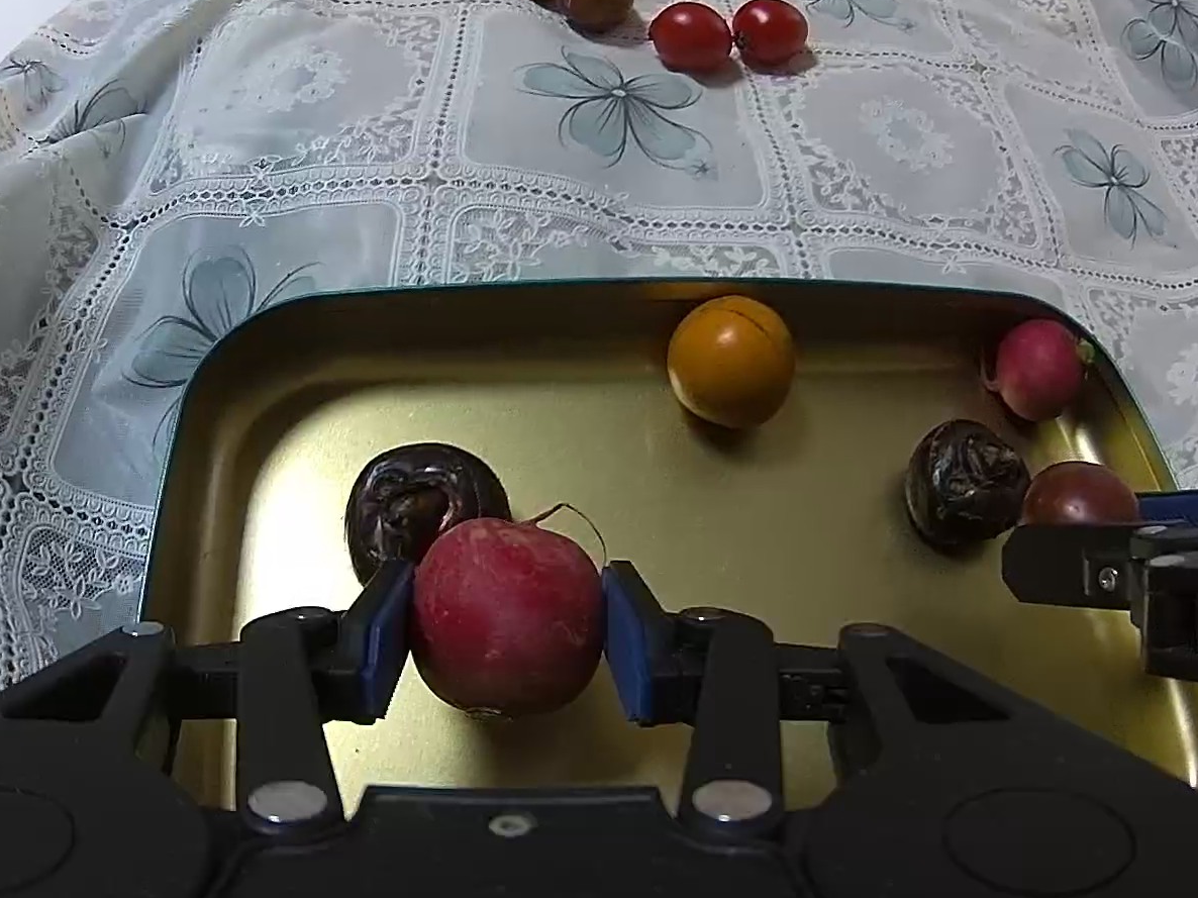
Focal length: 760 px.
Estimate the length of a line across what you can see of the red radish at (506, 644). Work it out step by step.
True size ≈ 3.7 cm
Endpoints: (502, 714), (514, 523)
Size in pixels = √((514 - 502)² + (714 - 523)²) = 191 px
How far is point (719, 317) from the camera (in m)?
0.212
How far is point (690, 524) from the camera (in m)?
0.217
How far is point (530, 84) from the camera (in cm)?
28.6
